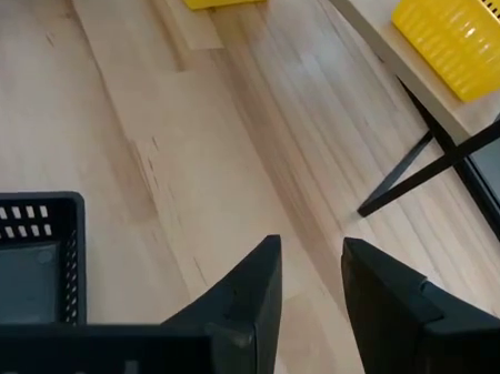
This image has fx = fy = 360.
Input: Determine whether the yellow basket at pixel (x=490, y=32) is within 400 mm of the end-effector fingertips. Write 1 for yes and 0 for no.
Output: 1
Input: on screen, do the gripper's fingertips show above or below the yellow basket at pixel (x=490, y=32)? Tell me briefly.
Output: In the 2D image, the gripper's fingertips are below the yellow basket at pixel (x=490, y=32).
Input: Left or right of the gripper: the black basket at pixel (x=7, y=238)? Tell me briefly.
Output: Should be left.
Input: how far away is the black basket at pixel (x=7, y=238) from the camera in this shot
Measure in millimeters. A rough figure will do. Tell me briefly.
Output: The black basket at pixel (x=7, y=238) sits about 231 mm away.
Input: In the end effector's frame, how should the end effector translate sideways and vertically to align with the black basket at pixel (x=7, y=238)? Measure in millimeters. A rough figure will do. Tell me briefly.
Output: Move 189 mm left and 57 mm down.
